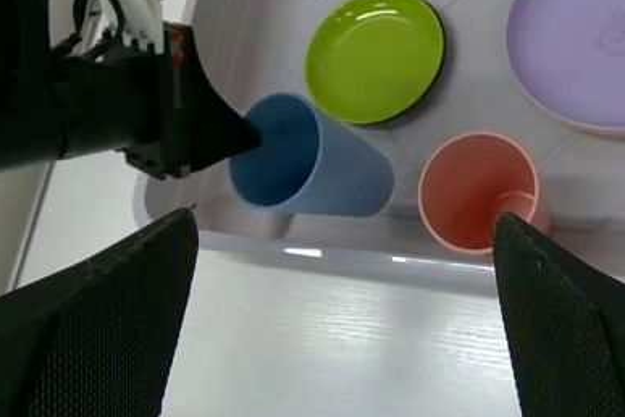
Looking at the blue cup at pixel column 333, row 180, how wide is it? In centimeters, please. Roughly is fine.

7cm

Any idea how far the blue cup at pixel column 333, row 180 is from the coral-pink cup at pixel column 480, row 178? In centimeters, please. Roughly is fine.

13cm

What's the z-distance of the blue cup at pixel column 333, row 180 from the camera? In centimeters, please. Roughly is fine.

45cm

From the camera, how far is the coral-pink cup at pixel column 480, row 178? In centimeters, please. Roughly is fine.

51cm

